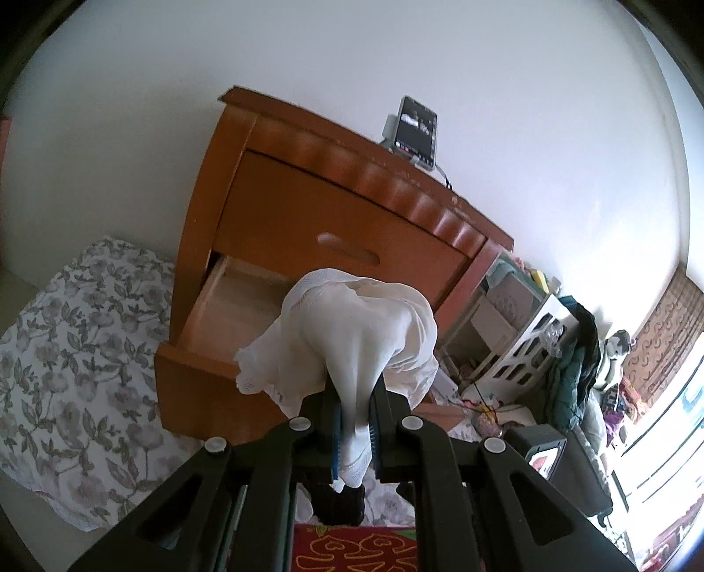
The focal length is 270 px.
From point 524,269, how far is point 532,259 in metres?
0.170

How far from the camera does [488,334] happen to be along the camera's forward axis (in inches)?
34.57

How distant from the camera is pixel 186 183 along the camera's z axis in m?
0.576

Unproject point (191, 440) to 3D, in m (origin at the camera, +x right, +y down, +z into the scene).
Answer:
(-0.265, 0.229, 0.348)

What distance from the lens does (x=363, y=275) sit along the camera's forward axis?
1.326ft

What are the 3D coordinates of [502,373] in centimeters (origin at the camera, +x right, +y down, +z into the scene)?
(54.6, 25.5, 83.9)

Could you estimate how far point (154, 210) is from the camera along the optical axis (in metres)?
0.591

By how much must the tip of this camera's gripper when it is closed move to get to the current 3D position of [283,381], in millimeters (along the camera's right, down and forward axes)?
(-34, 6, 2)

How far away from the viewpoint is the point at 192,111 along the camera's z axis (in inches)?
18.51

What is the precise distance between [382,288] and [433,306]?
0.351m

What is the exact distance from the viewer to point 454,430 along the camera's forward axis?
2.220ft

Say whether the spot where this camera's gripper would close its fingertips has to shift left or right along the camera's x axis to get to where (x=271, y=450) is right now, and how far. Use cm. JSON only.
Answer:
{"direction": "left", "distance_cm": 2.2}

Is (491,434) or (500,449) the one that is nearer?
(500,449)

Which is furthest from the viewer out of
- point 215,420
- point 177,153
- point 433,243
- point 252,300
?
point 177,153

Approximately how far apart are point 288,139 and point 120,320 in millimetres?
508

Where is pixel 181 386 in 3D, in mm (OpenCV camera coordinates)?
(-157, 78, 206)

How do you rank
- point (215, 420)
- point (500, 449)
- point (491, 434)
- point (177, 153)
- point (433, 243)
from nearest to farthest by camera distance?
1. point (500, 449)
2. point (215, 420)
3. point (433, 243)
4. point (177, 153)
5. point (491, 434)

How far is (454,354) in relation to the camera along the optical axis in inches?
42.33

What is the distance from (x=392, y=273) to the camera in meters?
0.411

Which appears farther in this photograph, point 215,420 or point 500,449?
point 215,420

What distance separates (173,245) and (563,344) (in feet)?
4.555

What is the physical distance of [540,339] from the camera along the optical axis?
783 mm

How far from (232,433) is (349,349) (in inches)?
9.54

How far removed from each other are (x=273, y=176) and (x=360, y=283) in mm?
240

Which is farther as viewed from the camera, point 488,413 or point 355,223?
point 488,413

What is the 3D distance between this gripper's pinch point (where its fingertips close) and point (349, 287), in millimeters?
43

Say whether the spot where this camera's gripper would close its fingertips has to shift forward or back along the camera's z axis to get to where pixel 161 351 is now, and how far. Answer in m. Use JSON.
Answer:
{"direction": "forward", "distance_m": 0.057}
